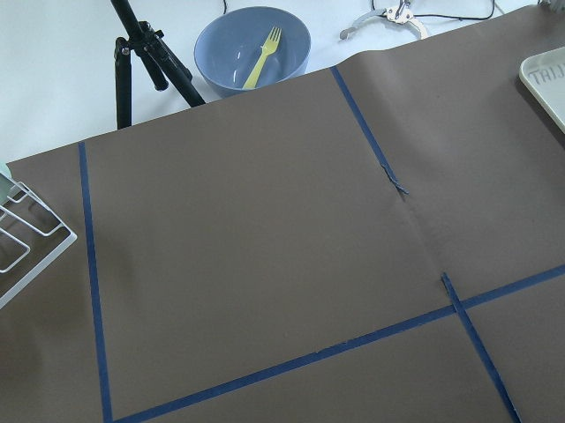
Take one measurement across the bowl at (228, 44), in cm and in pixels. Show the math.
Actual size ≈ 19.3 cm
Edges: (196, 63), (308, 30)
Size in pixels = sqrt((308 - 196)^2 + (63 - 30)^2) = 117 px
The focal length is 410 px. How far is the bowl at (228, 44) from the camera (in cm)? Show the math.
Distance from the camera = focal length * actual size / size in pixels = 410 * 19.3 / 117 = 67.6 cm
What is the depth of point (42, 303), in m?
0.498
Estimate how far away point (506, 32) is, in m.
0.636
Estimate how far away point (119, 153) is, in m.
0.589
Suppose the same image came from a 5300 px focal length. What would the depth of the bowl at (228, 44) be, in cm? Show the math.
Distance from the camera = focal length * actual size / size in pixels = 5300 * 19.3 / 117 = 874.3 cm
